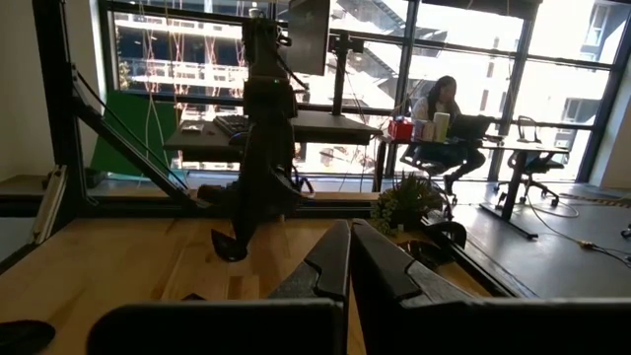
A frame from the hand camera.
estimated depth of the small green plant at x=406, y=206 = 0.69 m
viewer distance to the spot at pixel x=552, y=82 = 3.99 m
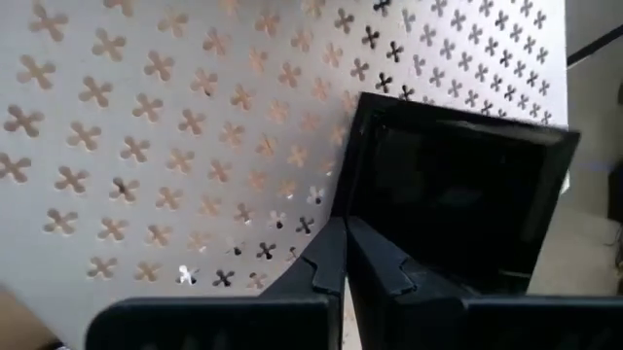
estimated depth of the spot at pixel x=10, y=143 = 0.07 m
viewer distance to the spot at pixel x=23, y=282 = 0.08 m
